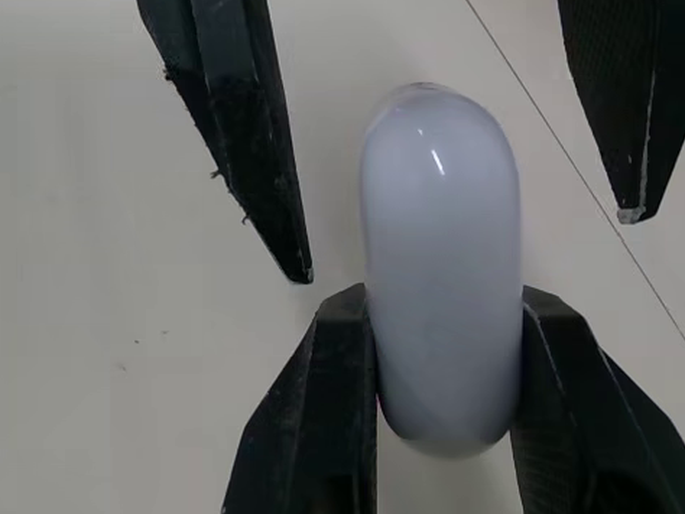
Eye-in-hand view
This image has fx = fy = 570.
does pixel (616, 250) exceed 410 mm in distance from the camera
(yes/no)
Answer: No.
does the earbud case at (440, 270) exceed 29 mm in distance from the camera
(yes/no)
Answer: Yes.
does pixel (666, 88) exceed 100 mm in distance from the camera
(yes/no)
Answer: No.
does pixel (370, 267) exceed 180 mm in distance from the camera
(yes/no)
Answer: No.
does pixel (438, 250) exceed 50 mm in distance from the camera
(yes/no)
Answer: Yes.
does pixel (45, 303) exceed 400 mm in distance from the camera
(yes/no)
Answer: No.
